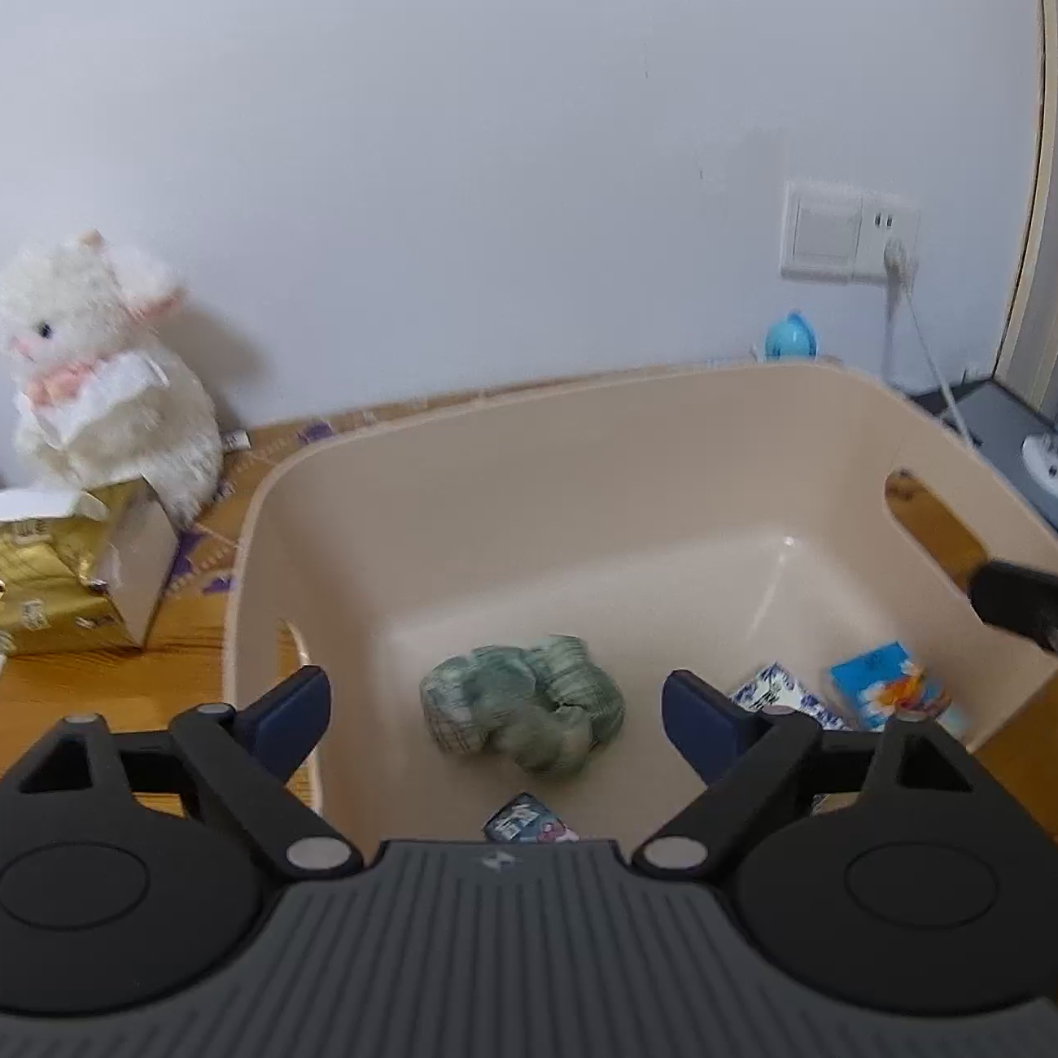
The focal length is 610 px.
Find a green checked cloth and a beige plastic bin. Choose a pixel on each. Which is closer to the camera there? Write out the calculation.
Green checked cloth: pixel (539, 706), depth ~ 24.6 cm
Beige plastic bin: pixel (707, 523), depth ~ 33.0 cm
Compare the depths: 24.6 < 33.0
Closer: green checked cloth
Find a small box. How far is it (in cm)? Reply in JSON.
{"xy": [70, 567], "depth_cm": 29.6}
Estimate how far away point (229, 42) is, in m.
0.294
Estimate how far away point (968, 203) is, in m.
0.448
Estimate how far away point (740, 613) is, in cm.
30.8
